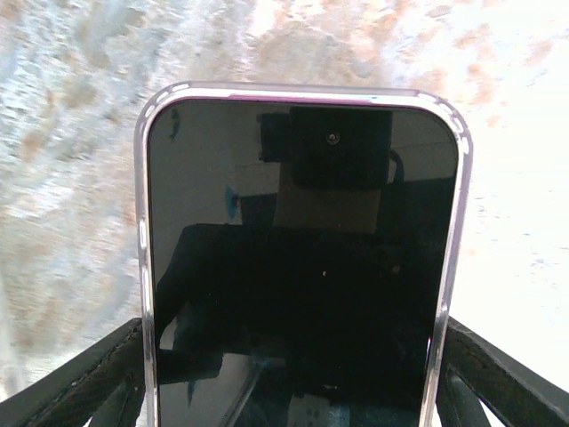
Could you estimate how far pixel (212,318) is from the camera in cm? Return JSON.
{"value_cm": 8.6}
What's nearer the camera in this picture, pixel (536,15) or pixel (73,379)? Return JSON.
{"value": "pixel (73,379)"}
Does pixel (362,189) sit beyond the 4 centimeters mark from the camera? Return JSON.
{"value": true}
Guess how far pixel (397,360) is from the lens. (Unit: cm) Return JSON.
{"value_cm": 8.6}
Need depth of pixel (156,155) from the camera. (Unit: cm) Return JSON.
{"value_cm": 8.0}
